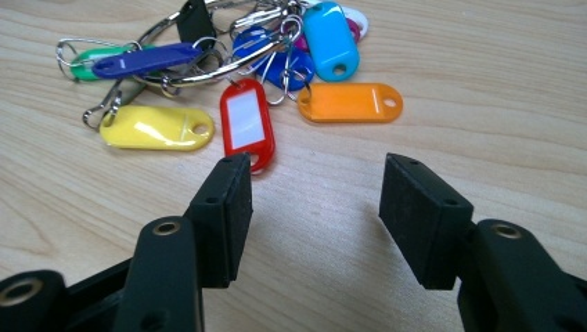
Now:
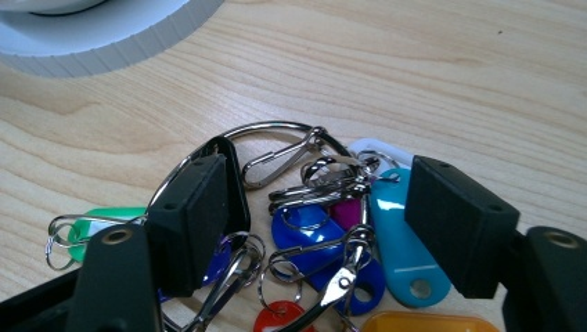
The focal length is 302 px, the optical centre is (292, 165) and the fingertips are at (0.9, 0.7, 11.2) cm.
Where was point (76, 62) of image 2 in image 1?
out of view
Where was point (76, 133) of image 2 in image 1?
[74, 13]
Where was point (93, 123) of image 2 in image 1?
[88, 7]
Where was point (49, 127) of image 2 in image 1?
[50, 11]
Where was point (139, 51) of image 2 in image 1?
out of view
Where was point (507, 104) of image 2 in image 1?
out of view
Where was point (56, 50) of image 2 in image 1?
out of view
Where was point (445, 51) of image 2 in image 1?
out of view
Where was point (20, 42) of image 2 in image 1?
out of view
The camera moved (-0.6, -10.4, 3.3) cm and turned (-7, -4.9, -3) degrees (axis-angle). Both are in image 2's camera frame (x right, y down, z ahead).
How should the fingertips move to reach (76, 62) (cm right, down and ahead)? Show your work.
In image 1: out of view, so can't triangulate
Depth ≈ 15.0 cm
Right of the camera ≈ -10.9 cm
Down from the camera ≈ -5.2 cm
From the fingertips = (right, down, depth) - fingertips = (-10.9, -5.2, 15.0) - (0.9, 0.7, 11.2) = (-11.8, -5.9, 3.8) cm
Between the fingers? no
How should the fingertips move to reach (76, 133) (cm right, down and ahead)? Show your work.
In image 1: (74, 13)
Lens distortion: small
Corrected for the turn = (74, 13) rotated by (7, 4.9, 3) degrees = (106, -37)
Shift in y = -37 - 133 = -170 px
Pixels from centre = -37 - 165 = -202 px
Depth = (focal length · move down - pixels from centre · move ahead) / shift = (302 · (-10.4) - (-202) · 3.3) / (-170) = (-3140.8 - (-666.6)) / (-170) = -2474.2 / (-170) = 14.6 cm
Right of the camera = (x - centre x) · depth / focal length = (76 - 292) · 14.6 / 302 = -10.4 cm
Down from the camera = (y - centre y) · depth / focal length = (133 - 165) · 14.6 / 302 = -1.5 cm
From the fingertips = (right, down, depth) - fingertips = (-10.4, -1.5, 14.6) - (0.9, 0.7, 11.2) = (-11.3, -2.2, 3.4) cm
Between the fingers? no
